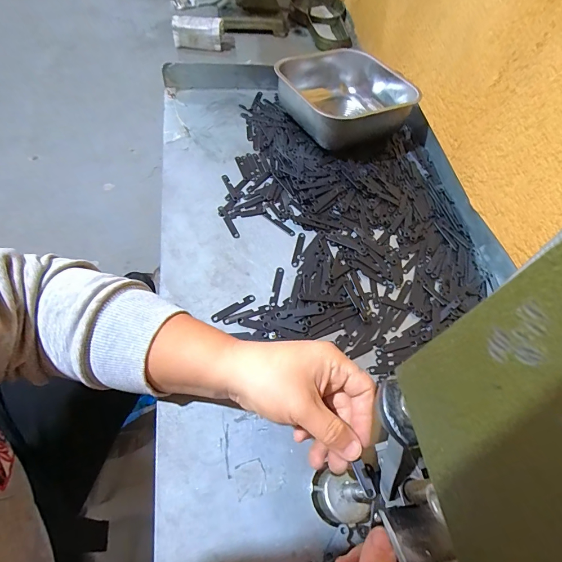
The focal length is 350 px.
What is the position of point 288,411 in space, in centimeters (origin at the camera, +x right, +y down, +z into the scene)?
(0.5, 9.2, 24.4)

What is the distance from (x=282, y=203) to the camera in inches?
17.94

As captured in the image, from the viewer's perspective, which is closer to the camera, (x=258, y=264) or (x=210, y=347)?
(x=210, y=347)

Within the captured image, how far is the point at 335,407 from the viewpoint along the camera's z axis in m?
0.275

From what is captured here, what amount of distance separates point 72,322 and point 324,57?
538 mm

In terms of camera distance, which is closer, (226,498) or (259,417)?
(226,498)

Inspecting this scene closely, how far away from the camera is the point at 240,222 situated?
0.434m

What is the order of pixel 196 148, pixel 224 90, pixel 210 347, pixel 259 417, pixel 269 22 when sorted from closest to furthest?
pixel 210 347 < pixel 259 417 < pixel 196 148 < pixel 224 90 < pixel 269 22

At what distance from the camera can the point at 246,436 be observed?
0.307m

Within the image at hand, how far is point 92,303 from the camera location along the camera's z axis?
0.278m

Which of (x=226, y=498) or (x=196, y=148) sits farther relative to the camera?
(x=196, y=148)

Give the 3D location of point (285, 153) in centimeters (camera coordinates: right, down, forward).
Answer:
(0.6, -18.6, 50.4)

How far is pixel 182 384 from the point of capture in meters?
0.278

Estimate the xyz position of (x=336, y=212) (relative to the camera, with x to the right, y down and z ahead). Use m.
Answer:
(0.072, -0.089, 0.452)

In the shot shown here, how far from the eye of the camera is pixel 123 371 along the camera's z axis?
10.84 inches

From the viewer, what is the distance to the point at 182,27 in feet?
6.484

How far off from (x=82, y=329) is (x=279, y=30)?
8.158 feet

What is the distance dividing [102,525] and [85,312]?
0.327 metres

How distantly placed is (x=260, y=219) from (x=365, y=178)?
16.1cm

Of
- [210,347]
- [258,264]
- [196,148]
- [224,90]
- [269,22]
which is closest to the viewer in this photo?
[210,347]

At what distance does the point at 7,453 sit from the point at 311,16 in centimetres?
265.6

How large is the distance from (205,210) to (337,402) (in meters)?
0.286

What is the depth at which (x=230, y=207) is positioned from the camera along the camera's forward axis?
44.3cm
